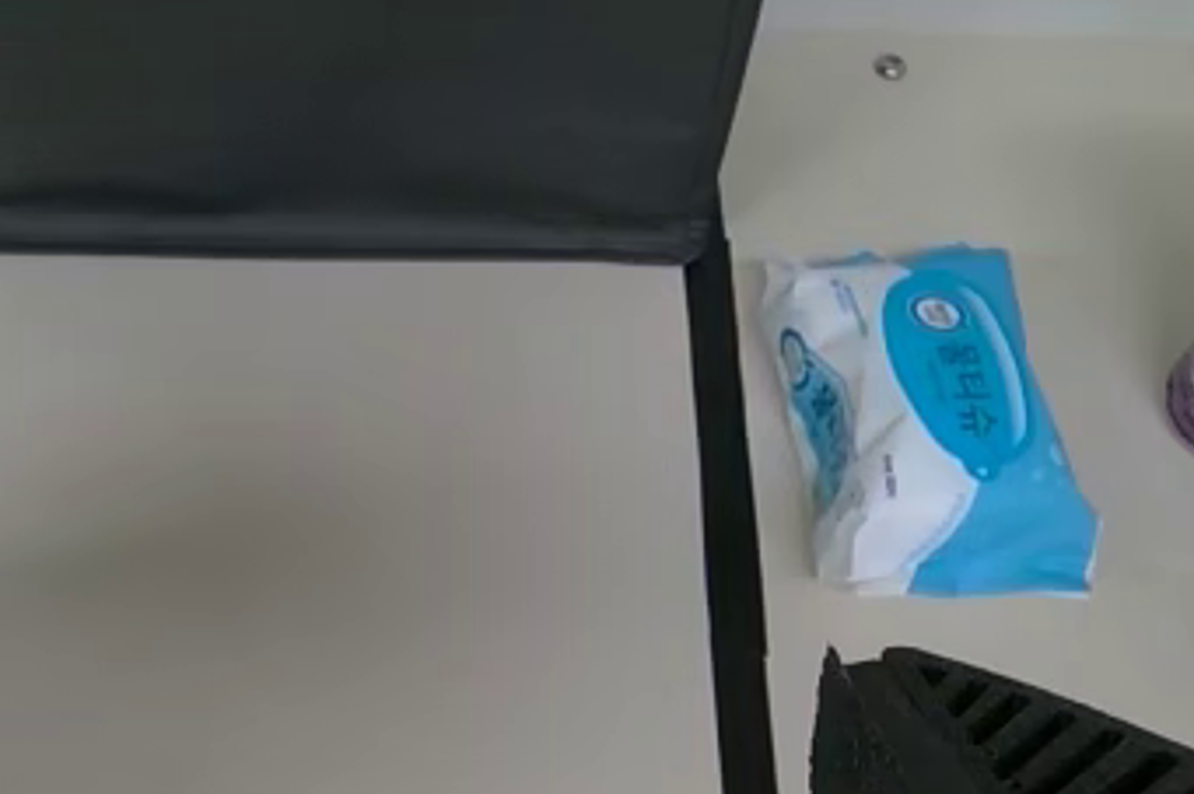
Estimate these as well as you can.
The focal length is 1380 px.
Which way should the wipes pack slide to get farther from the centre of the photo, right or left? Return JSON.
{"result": "right"}
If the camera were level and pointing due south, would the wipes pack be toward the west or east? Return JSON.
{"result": "west"}
